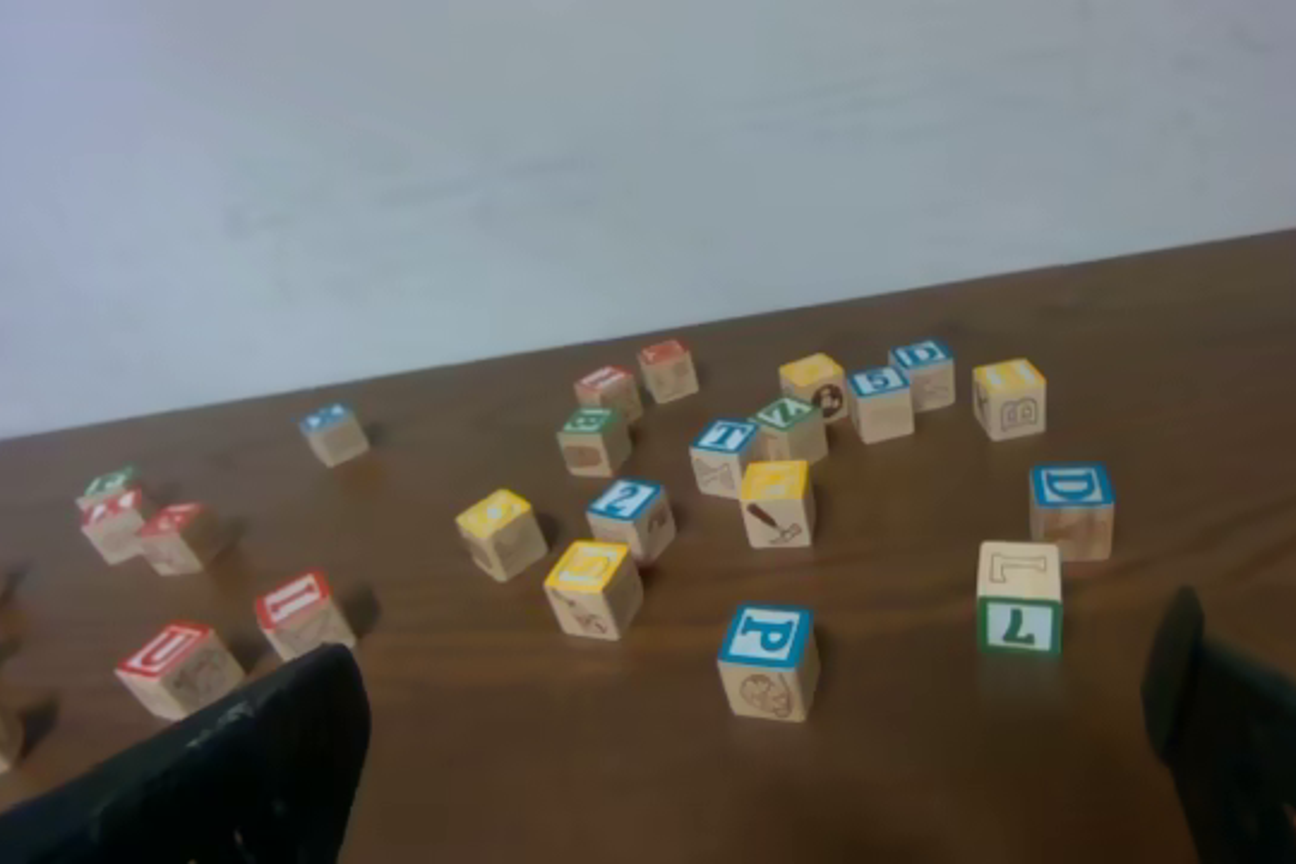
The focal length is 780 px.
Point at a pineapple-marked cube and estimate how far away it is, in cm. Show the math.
Location: (1021, 603)
Edge pixels: (1020, 543), (1020, 651)
Apparent size = 651 - 543 = 108 px
True size ~ 4.1 cm
Depth = focal length * true size / apparent size = 780 * 4.1 / 108 = 29.6 cm
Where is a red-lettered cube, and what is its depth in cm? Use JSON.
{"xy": [183, 673], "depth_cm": 33.9}
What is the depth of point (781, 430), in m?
0.410
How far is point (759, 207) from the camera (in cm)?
57.2
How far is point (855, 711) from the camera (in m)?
0.291
